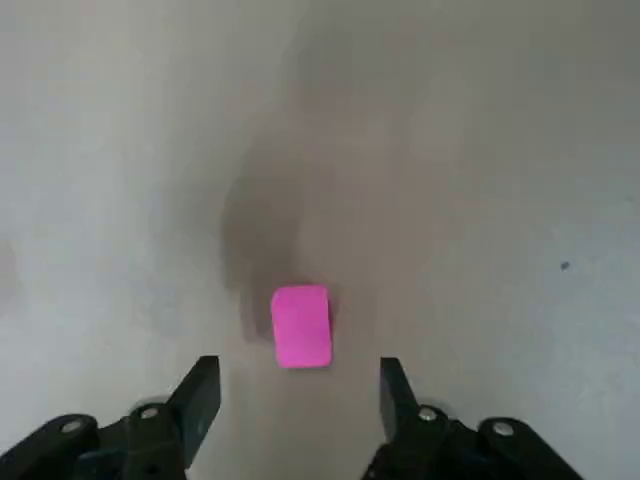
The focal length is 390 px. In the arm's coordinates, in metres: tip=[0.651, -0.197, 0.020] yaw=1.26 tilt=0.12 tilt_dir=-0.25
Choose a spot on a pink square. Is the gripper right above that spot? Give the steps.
Pink square: pixel (298, 307)
Where the gripper would land: (302, 359)
Offset right in the picture ≈ -0.002 m
Offset up in the picture ≈ 0.022 m
Picture right, in the arm's axes = (cos(yaw), sin(yaw)) = (cos(1.26), sin(1.26)) = (0.306, 0.952)
Picture up, in the arm's axes = (-sin(yaw), cos(yaw)) = (-0.952, 0.306)
Move = offset right * picture right + offset up * picture up = -0.002 * (0.306, 0.952) + 0.022 * (-0.952, 0.306) = (-0.022, 0.005) m
Goal = tip + move = (0.651, -0.197) + (-0.022, 0.005) = (0.629, -0.192) m
Distance to move = sqrt((-0.022)^2 + 0.005^2) = 0.023 m
Lined up (within 0.02 m)? 0.023 >= 0.02, so no
